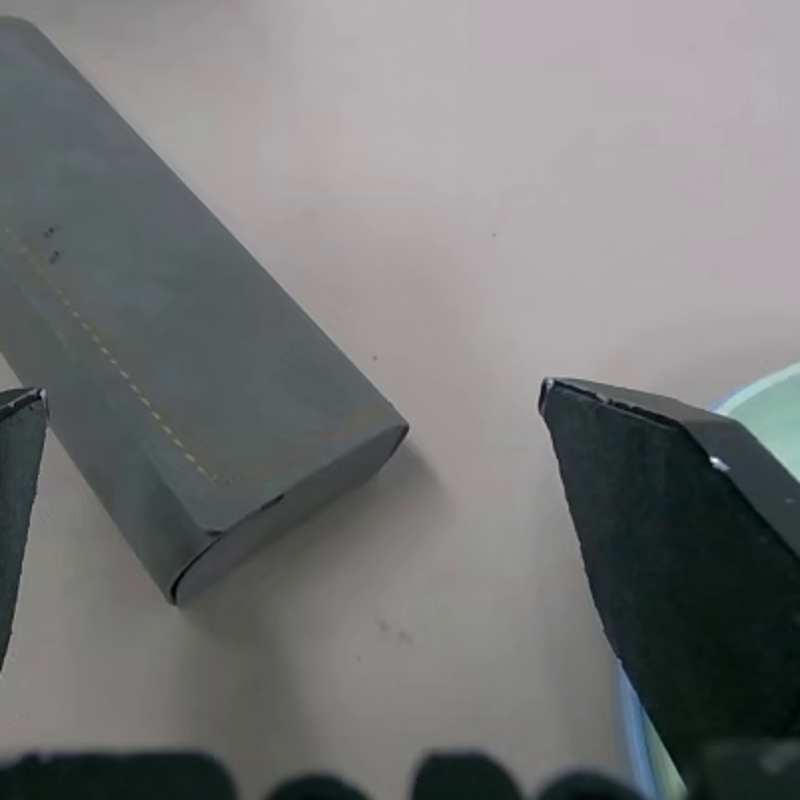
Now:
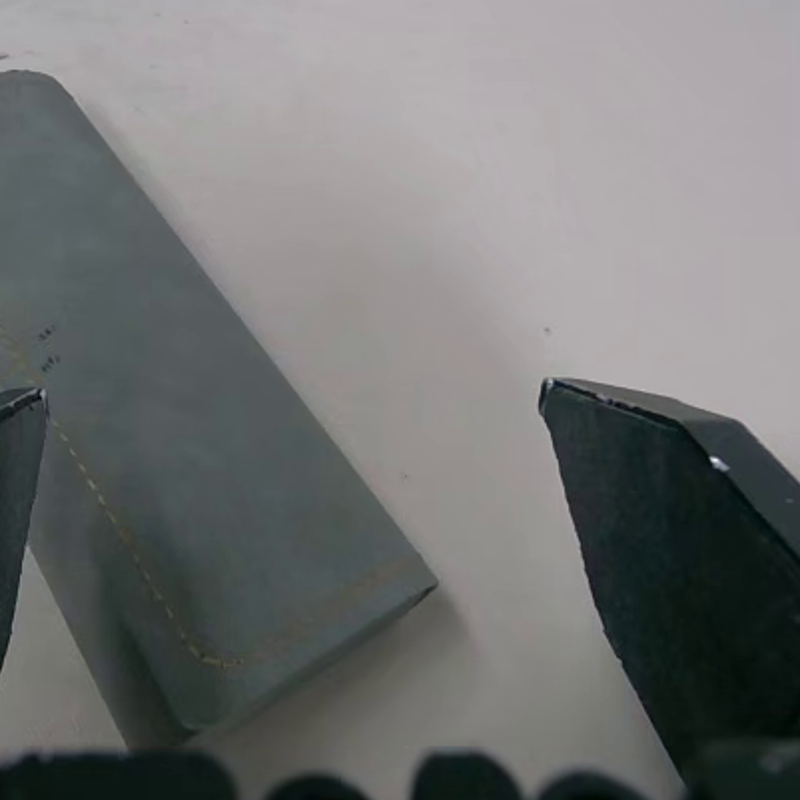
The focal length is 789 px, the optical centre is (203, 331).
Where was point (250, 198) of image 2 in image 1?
[220, 130]
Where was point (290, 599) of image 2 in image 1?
[286, 431]
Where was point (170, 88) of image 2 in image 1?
[138, 37]
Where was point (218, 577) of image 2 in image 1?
[222, 417]
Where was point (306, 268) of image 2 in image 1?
[276, 187]
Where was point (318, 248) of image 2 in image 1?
[285, 170]
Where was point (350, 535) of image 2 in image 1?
[334, 380]
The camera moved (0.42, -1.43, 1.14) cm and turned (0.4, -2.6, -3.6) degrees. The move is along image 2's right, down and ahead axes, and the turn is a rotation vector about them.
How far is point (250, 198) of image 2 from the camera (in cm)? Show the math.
In image 1: (220, 130)
Lens distortion: small
Without the rotation = (220, 130) rotated by (-0.4, 2.6, 3.6) degrees = (268, 138)
Disparity in y = 138 - 198 = -60 px
Pixels from centre = 138 - 331 = -193 px
Depth = (focal length * move down - pixels from centre * move ahead) / disparity = (789 * (-1.43) - (-193) * 1.14) / (-60) = (-1128.27 - (-220.02)) / (-60) = -908.25 / (-60) = 15.1 cm
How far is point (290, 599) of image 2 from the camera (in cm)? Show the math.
In image 1: (286, 431)
Lens distortion: small
Without the rotation = (286, 431) rotated by (-0.4, 2.6, 3.6) degrees = (316, 443)
Disparity in y = 443 - 599 = -156 px
Pixels from centre = 443 - 331 = 112 px
Depth = (focal length * move down - pixels from centre * move ahead) / disparity = (789 * (-1.43) - 112 * 1.14) / (-156) = (-1128.27 - 127.68) / (-156) = -1255.95 / (-156) = 8.1 cm
